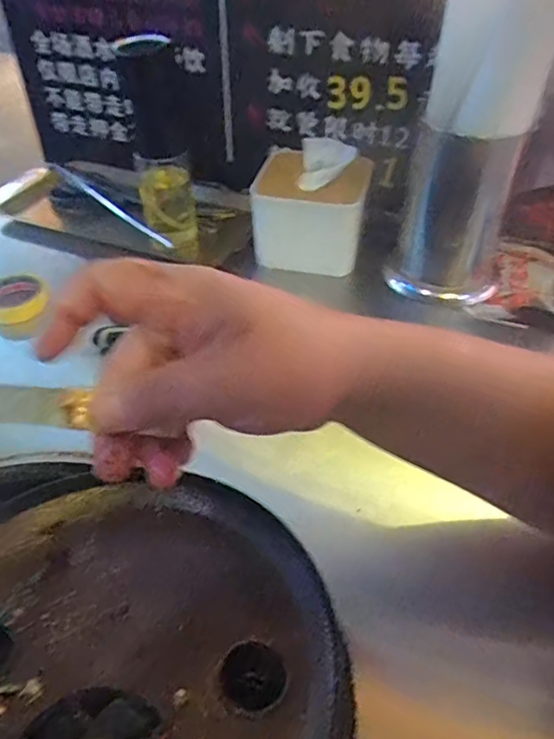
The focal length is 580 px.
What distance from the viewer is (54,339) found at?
248mm

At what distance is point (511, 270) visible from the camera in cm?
61.9

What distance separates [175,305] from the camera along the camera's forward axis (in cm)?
24.3

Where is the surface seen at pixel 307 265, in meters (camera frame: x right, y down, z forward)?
(0.031, -0.105, 0.581)

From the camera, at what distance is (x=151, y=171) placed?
59.4 cm

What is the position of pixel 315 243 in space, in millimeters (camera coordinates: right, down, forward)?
(38, -124, 564)

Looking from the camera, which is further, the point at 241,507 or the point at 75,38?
the point at 75,38

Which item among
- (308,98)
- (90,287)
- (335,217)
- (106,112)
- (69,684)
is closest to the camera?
(90,287)

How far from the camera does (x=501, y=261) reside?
0.621 meters

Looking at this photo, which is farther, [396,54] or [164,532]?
[396,54]

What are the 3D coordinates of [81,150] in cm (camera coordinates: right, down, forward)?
(-25.7, -28.9, 75.8)

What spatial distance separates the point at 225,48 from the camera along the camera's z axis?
60.3 centimetres

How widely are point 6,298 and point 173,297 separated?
0.386 metres

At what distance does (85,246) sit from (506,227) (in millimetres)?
477

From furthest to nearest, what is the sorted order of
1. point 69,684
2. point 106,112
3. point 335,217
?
point 106,112
point 335,217
point 69,684

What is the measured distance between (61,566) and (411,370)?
222 millimetres

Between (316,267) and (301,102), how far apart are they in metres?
0.190

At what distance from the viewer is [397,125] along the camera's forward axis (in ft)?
2.017

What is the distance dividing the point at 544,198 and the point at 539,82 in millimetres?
121

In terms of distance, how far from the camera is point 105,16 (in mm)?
631

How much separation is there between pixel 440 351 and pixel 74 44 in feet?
2.043

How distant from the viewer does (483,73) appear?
54.3cm

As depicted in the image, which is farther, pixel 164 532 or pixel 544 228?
pixel 544 228
